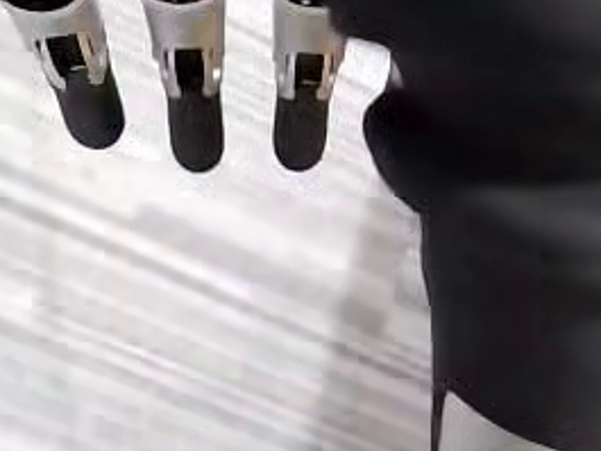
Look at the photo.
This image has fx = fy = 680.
Hey, which is nearer the camera, point (x=565, y=345) or point (x=216, y=26)?
A. point (x=565, y=345) B. point (x=216, y=26)
-> A
camera to point (x=105, y=397) distance pls
A. 21.7 inches B. 47.6 inches
-> A
How far is point (x=1, y=96) from where the picture was taken?
A. 14.6 inches B. 25.3 inches C. 43.9 inches
-> B
Point (x=291, y=418): more than 9.6 inches from the lens or not?
A. No B. Yes
-> B
